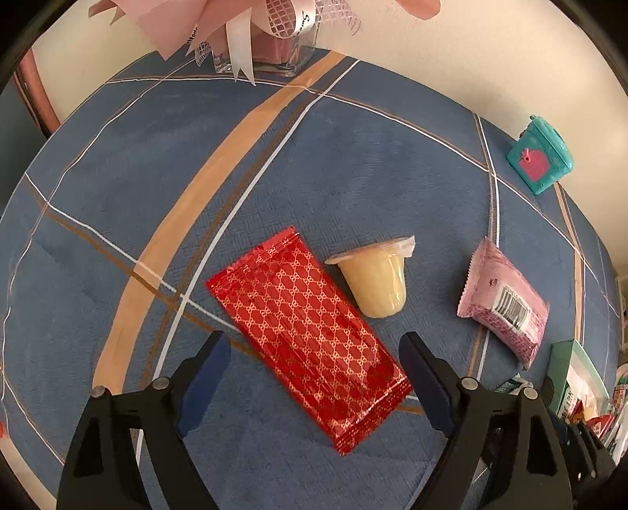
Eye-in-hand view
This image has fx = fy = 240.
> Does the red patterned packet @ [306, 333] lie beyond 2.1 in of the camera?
yes
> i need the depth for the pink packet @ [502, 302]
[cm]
approximately 11.5 cm
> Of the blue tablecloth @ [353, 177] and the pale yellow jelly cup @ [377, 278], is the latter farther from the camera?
no
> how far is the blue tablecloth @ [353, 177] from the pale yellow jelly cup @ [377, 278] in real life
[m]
approximately 0.088 m
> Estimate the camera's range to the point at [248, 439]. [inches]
approximately 4.1 in
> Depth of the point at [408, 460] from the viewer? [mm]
approximately 108 mm
